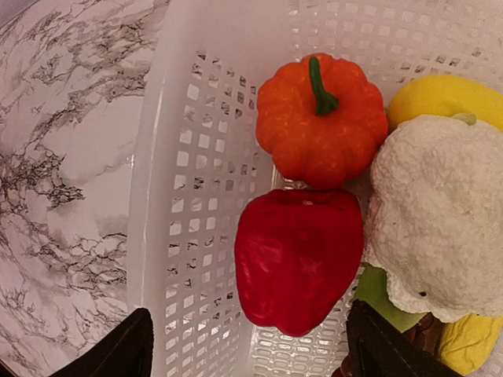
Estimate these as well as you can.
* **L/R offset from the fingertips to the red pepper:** Right 24 millimetres.
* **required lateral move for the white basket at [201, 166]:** Left.
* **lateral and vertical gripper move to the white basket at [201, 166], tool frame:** Left 21 millimetres, then up 40 millimetres.
